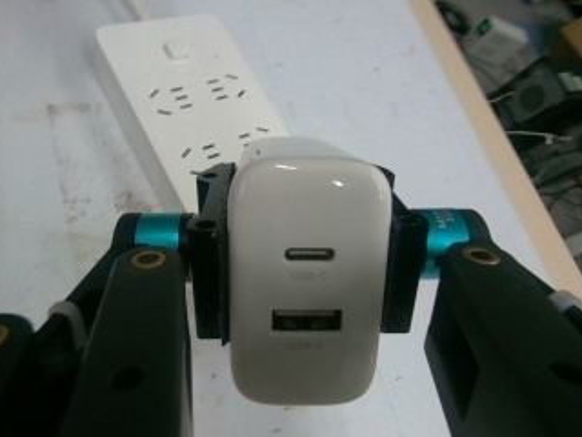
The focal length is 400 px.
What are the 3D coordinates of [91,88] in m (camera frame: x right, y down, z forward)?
(-0.126, -0.082, 0.239)

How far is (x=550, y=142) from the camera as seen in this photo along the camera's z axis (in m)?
1.431

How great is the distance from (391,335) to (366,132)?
16.2 cm

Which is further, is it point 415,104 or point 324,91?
point 415,104

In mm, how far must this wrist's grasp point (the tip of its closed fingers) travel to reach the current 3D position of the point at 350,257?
31

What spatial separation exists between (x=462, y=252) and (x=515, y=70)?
211.8cm

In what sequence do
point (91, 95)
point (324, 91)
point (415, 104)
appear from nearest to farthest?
point (91, 95)
point (324, 91)
point (415, 104)

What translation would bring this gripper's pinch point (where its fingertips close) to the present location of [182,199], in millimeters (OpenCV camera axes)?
(-57, -19, 93)

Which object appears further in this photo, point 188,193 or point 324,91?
point 324,91

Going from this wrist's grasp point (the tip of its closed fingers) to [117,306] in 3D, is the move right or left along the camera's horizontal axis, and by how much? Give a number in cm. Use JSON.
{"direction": "left", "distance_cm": 2.7}

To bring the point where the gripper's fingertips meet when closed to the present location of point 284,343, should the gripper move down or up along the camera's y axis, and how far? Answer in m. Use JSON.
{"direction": "down", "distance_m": 0.020}

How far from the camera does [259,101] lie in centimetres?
25.5

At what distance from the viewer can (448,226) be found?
92mm

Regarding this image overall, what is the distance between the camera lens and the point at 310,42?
0.346 m

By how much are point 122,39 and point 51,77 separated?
5.1 centimetres

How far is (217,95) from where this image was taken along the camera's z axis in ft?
0.796

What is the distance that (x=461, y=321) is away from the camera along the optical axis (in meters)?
0.070

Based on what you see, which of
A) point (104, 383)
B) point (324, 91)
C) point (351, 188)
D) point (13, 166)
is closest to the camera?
point (104, 383)

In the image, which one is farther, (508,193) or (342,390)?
(508,193)

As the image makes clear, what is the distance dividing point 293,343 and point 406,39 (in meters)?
0.404

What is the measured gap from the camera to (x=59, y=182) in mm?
209

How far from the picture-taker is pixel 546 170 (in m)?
1.460

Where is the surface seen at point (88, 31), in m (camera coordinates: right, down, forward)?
(-0.137, -0.126, 0.254)

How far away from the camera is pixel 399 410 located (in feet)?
0.799

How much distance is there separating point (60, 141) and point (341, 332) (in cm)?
20.6

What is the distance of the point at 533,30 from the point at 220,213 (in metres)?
2.527

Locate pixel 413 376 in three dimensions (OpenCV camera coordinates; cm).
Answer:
(7.8, 10.0, 25.8)
